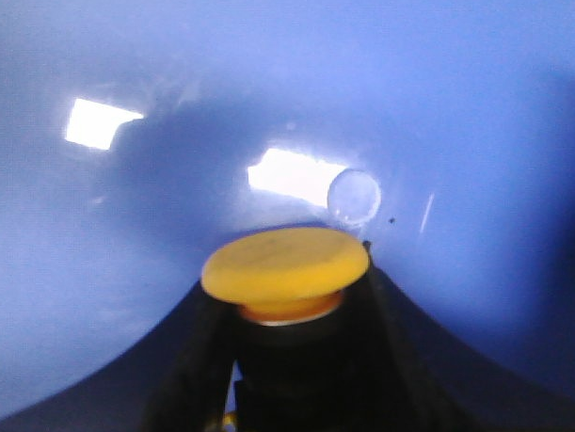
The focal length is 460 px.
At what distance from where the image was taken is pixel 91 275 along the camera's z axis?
121 millimetres

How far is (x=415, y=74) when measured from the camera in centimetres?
12.9

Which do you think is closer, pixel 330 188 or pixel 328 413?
pixel 328 413

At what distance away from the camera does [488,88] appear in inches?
5.23

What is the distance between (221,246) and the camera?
125mm

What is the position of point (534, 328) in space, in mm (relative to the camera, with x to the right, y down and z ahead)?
(76, 34, 144)

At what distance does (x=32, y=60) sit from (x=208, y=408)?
0.091 meters

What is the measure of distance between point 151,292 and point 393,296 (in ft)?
0.205

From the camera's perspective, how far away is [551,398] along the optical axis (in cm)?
6.5

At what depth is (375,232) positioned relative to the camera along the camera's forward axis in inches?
5.17

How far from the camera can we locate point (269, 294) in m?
0.100

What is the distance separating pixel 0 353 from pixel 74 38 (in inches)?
3.17

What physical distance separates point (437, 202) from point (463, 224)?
0.034ft

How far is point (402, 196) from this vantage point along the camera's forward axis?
13.2cm

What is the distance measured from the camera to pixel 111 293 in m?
0.122

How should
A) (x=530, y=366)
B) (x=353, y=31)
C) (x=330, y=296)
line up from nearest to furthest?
(x=330, y=296) < (x=353, y=31) < (x=530, y=366)

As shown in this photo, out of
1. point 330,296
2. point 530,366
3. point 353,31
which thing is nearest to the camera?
point 330,296

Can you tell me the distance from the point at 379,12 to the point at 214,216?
0.072 metres

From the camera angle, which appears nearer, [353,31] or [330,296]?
[330,296]

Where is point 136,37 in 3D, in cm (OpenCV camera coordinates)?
(-3.8, -4.5, 11.6)

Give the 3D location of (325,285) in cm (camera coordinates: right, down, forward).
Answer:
(0.8, 1.5, 10.2)

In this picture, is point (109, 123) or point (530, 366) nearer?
point (109, 123)

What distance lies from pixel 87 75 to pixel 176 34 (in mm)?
24
